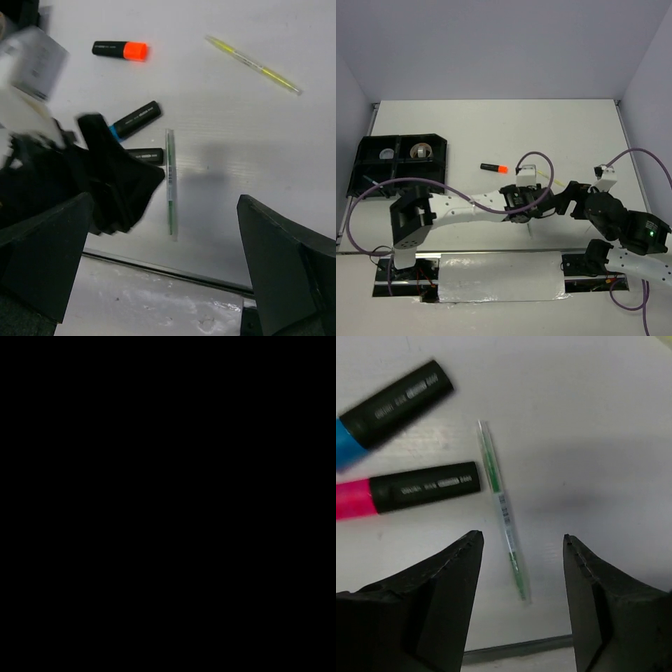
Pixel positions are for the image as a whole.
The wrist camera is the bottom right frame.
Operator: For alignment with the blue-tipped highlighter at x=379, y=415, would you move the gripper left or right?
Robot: For the blue-tipped highlighter at x=379, y=415, it's left.
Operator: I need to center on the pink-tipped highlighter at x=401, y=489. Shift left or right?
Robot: Left, I think.
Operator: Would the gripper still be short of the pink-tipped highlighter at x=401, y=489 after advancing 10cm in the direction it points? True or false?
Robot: false
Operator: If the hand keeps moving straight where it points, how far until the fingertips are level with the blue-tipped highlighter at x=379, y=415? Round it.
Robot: Around 0.08m forward.
